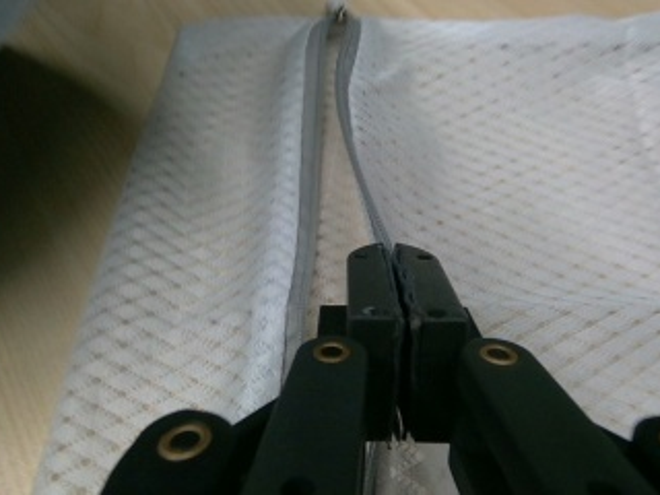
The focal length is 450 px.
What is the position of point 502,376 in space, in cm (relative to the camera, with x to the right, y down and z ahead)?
(2.4, 1.8, 6.2)

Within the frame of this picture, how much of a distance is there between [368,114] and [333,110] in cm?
1.4

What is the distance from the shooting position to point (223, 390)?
126 millimetres

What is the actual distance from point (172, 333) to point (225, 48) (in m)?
0.131

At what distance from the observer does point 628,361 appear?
127 mm

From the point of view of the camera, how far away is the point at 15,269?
0.149 metres

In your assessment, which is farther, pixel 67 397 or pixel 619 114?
pixel 619 114

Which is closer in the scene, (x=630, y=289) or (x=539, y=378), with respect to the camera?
(x=539, y=378)

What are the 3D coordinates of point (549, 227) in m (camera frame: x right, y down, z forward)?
(0.075, -0.007, 0.150)

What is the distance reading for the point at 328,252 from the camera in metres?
0.148

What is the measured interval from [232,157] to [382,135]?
58 millimetres

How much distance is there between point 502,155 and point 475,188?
0.020 metres

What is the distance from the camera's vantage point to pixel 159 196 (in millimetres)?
162

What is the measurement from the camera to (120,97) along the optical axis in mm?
187

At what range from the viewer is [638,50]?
0.195 meters

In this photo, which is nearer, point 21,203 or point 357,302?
point 357,302

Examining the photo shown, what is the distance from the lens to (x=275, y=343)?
0.130 metres

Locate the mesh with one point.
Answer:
[568,186]
